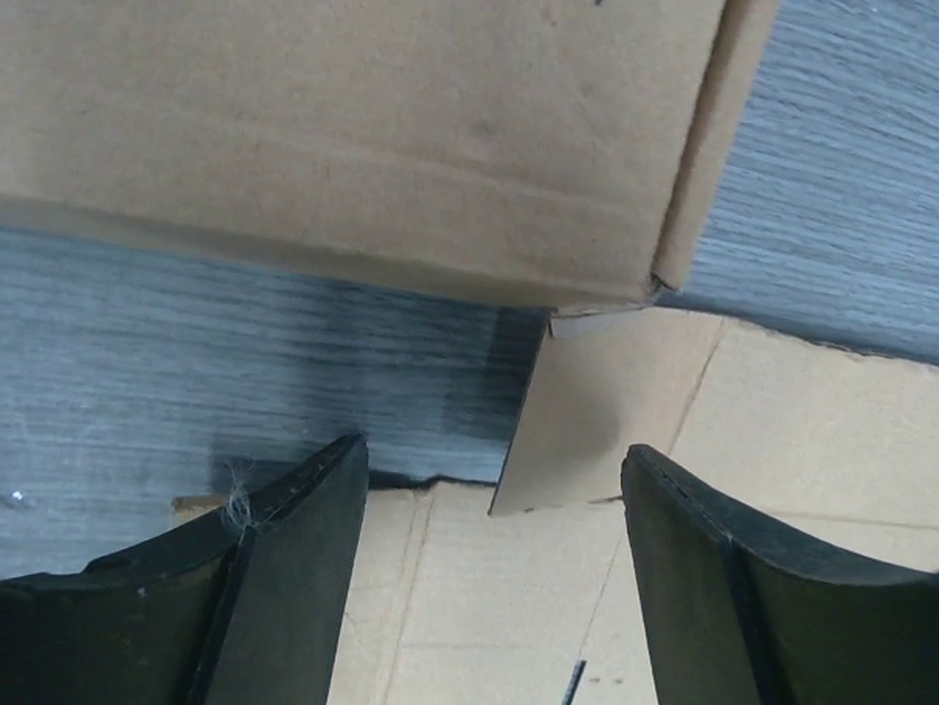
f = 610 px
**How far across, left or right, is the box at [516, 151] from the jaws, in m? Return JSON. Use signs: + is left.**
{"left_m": -0.005}

